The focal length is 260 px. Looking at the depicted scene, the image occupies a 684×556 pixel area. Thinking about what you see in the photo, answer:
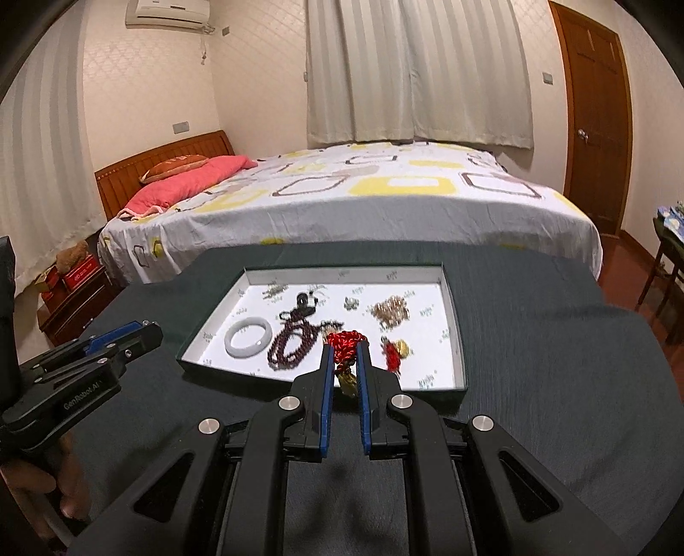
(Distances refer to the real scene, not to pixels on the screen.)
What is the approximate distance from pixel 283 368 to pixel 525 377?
10.86 inches

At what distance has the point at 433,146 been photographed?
143.7cm

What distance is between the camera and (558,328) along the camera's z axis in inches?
10.42

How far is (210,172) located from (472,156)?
1468 mm

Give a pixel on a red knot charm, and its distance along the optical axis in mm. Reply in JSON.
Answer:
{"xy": [344, 344], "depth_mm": 127}

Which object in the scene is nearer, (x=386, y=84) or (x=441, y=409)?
(x=441, y=409)

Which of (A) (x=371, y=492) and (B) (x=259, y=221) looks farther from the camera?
(B) (x=259, y=221)

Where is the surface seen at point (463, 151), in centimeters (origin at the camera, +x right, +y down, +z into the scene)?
(70.7, -81.3, 130.6)

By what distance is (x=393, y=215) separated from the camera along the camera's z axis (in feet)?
1.797

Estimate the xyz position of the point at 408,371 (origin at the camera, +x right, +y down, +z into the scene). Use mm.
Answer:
(67, 90, 263)

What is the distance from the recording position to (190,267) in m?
0.594

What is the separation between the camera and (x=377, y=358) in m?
0.284

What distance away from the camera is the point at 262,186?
0.913m

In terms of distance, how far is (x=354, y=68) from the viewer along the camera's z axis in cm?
134.6

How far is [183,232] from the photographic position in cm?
75.1

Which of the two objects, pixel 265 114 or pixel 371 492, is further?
pixel 265 114

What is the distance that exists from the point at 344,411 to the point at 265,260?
418 millimetres

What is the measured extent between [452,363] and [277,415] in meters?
0.237

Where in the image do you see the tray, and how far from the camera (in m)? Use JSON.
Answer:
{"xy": [455, 342], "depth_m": 0.265}
